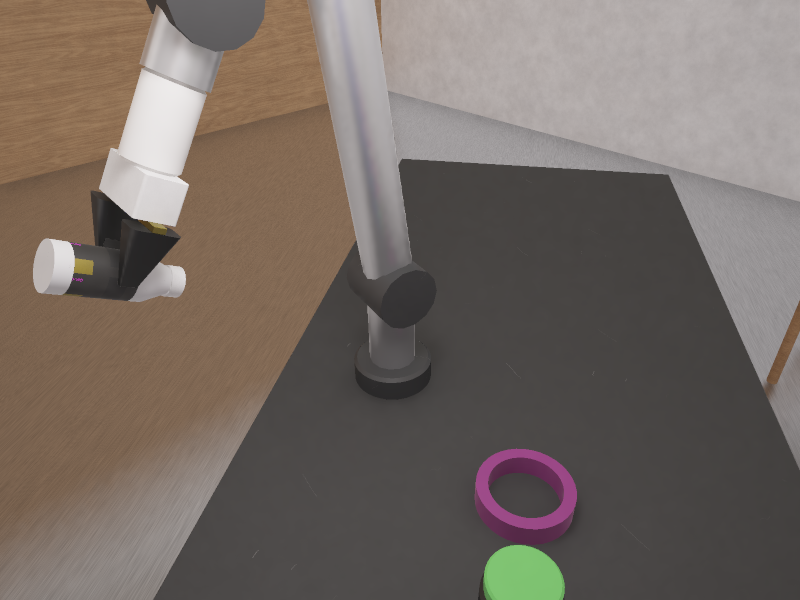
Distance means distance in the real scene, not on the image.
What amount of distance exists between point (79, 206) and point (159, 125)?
2.669 metres

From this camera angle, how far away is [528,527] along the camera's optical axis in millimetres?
571

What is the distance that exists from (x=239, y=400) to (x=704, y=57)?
2588 millimetres

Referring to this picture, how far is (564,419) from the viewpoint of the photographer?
0.723 m

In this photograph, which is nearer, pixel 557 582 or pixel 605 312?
pixel 557 582

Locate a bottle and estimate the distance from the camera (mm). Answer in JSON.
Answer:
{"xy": [97, 273], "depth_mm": 502}

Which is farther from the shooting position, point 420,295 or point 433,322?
point 433,322

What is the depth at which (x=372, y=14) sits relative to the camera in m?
0.525

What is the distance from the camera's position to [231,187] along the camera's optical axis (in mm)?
2962

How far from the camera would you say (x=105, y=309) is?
207.6cm

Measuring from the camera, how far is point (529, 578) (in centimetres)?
44.3

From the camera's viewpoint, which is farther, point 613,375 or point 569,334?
point 569,334

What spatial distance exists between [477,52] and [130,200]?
3.623m

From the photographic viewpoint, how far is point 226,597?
54.2cm

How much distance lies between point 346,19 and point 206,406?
136.4cm

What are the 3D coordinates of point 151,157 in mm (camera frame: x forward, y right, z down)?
(488, -202, -116)

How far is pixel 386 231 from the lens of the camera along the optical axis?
25.18 inches

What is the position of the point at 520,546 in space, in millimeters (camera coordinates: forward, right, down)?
(465, 93, 190)
